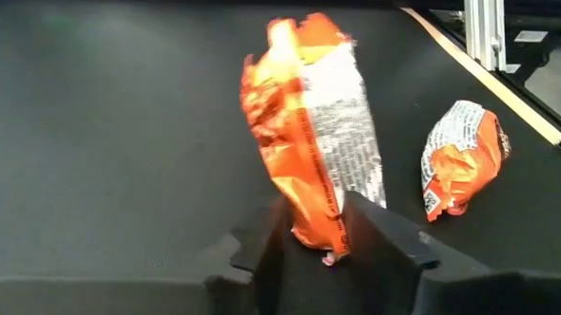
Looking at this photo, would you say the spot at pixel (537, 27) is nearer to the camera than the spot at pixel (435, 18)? Nope.
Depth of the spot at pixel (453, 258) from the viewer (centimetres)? 6.1
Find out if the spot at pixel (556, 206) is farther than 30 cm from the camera Nope.
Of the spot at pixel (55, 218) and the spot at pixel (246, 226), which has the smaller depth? spot at pixel (246, 226)
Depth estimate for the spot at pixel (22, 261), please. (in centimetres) 9.3
